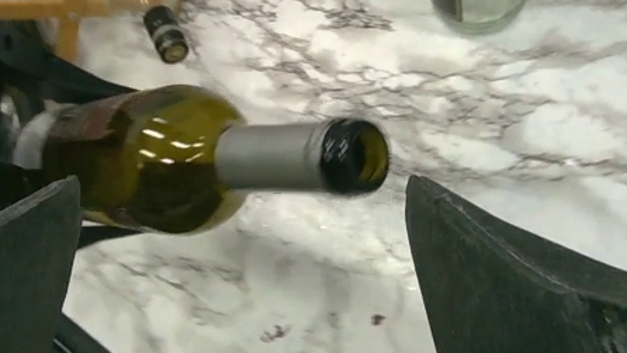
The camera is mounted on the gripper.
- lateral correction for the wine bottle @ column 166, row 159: left
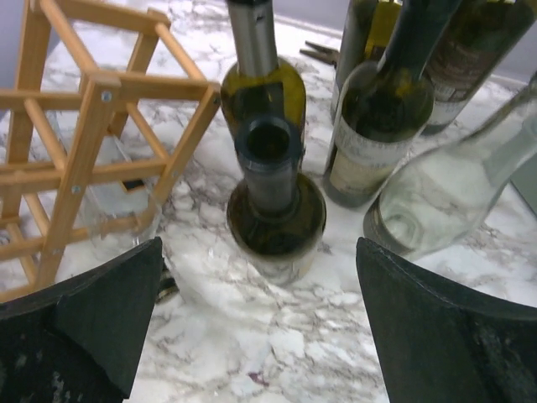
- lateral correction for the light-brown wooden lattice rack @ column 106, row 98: left
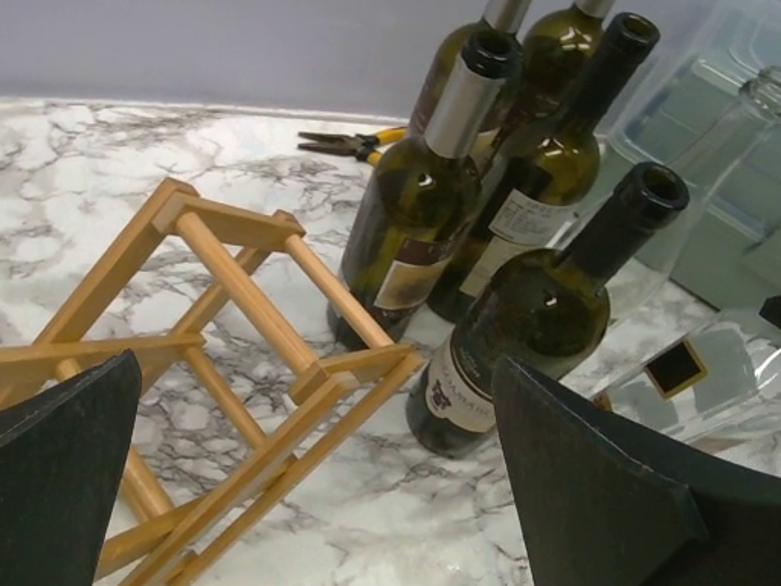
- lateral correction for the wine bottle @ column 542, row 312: right
